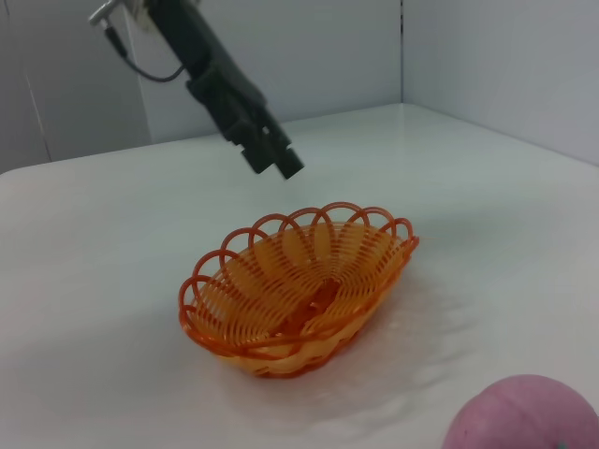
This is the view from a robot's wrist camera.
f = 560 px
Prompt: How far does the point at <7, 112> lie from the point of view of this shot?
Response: About 1.033 m.

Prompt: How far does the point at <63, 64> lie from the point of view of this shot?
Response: About 0.954 m.

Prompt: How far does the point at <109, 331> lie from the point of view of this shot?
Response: About 0.375 m.

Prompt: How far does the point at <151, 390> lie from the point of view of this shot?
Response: About 0.319 m.

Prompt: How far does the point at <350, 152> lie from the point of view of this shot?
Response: About 0.683 m.

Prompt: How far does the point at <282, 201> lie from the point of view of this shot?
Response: About 0.558 m.

